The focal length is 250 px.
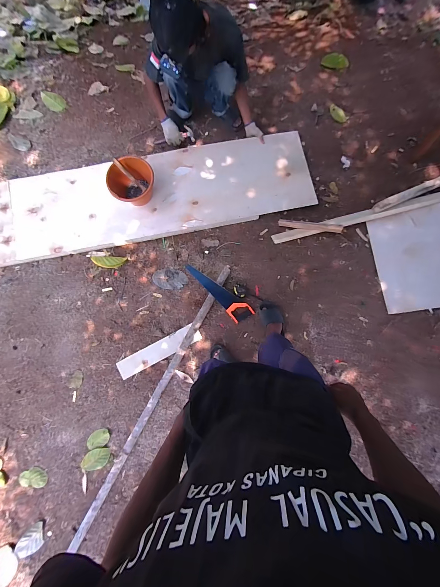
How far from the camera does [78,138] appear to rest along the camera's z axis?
5.163 feet

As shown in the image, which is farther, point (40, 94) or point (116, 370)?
point (40, 94)

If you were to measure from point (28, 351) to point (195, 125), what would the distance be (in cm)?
166.0

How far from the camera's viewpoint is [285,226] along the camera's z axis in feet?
4.83

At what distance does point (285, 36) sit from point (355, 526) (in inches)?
104.06

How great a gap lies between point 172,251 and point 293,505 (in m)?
1.37

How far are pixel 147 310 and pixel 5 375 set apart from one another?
2.728 ft

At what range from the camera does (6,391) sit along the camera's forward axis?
1.35 meters

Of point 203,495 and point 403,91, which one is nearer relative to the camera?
point 203,495

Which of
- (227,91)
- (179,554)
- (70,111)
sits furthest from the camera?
(70,111)

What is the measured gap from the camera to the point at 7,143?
5.136 feet

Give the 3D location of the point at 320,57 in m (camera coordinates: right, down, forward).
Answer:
(0.677, -1.594, 1.699)

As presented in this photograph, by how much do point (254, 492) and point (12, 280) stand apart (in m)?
1.74

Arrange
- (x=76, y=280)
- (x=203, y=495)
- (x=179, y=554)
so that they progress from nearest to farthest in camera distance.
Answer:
(x=179, y=554), (x=203, y=495), (x=76, y=280)

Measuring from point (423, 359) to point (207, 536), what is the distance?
1.68 metres

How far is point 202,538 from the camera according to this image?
20.5 centimetres

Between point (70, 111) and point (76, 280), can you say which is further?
point (70, 111)

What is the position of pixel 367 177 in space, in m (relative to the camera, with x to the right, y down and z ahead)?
(0.925, -0.730, 1.576)

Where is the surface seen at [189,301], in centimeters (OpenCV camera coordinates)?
(-17.4, 4.6, 142.6)

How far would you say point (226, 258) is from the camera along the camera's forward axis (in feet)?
4.79

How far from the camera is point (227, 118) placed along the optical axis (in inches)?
61.61

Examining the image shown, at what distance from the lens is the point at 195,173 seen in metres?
1.49

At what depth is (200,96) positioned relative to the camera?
149.6 cm
